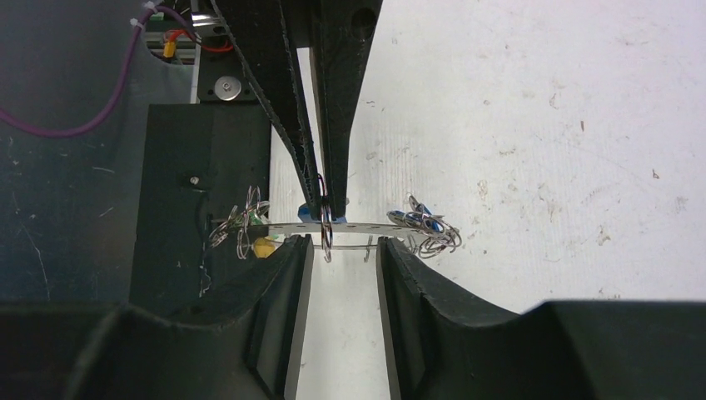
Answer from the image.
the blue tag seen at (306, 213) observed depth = 16 centimetres.
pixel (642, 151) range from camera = 39 centimetres.
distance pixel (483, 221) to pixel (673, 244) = 20 centimetres.
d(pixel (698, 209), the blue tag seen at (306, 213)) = 45 centimetres.
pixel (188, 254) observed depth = 36 centimetres.
